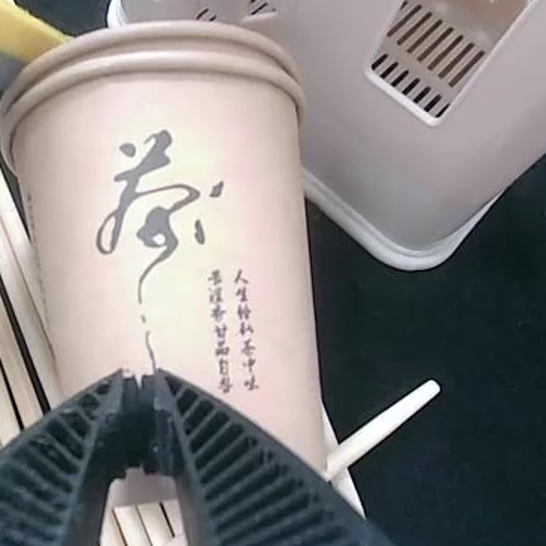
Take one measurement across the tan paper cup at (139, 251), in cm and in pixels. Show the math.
Actual span ~ 5.9 cm
Edge pixels: (38, 258), (306, 242)
Span in the image = sqrt((306 - 38)**2 + (258 - 242)**2) = 268 px
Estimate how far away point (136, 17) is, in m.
0.220
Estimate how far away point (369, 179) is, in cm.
19.5
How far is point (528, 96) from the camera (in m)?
0.143
